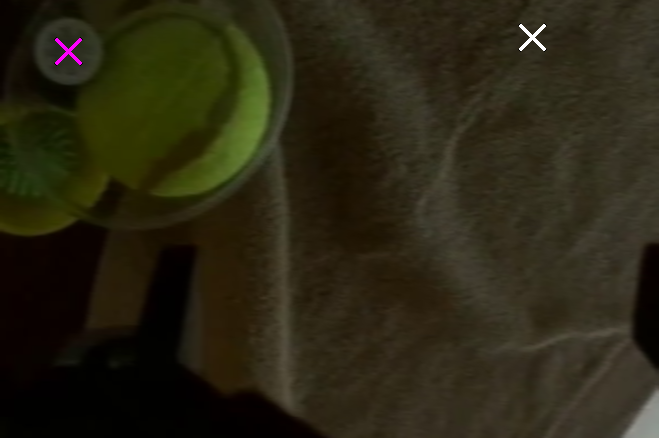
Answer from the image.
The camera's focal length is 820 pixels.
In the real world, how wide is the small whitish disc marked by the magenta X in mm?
To fit around the small whitish disc marked by the magenta X, the fingers should spread 19 mm.
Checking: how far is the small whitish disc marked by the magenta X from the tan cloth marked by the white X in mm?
The distance separating the small whitish disc marked by the magenta X and the tan cloth marked by the white X is roughly 309 mm.
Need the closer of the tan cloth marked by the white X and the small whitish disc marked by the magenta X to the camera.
Of the tan cloth marked by the white X and the small whitish disc marked by the magenta X, the one in front from the camera's view is the small whitish disc.
